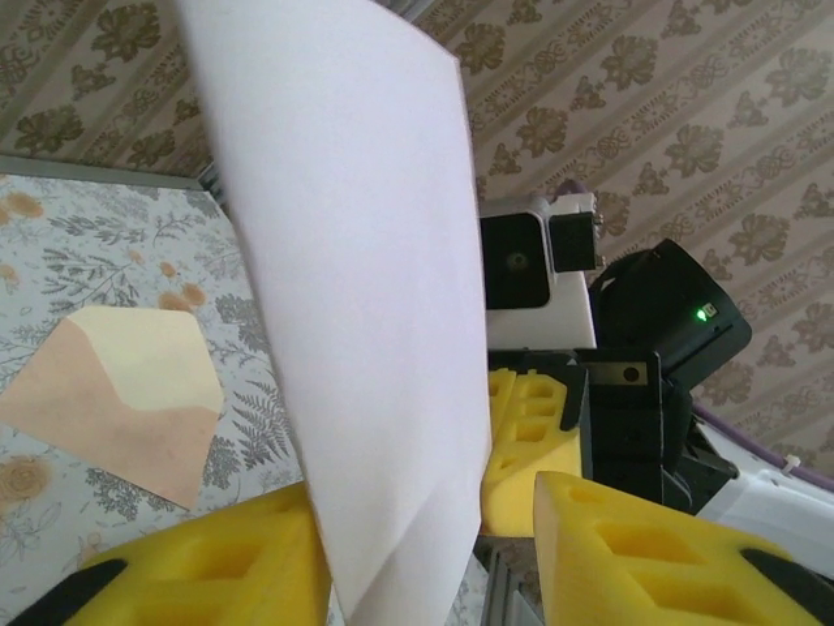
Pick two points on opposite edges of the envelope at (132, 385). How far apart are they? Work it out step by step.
Actual size: about 15.9 cm
Edges: (43, 343), (215, 424)
Size in pixels = sqrt((215 - 43)^2 + (424 - 343)^2) = 190 px
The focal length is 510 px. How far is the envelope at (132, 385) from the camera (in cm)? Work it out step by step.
Depth = focal length * actual size / size in pixels = 510 * 15.9 / 190 = 42.7 cm
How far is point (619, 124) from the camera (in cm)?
66.5
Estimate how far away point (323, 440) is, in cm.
7.4
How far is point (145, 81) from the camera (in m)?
0.544
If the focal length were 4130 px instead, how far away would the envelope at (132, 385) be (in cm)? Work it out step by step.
Depth = focal length * actual size / size in pixels = 4130 * 15.9 / 190 = 345.6 cm
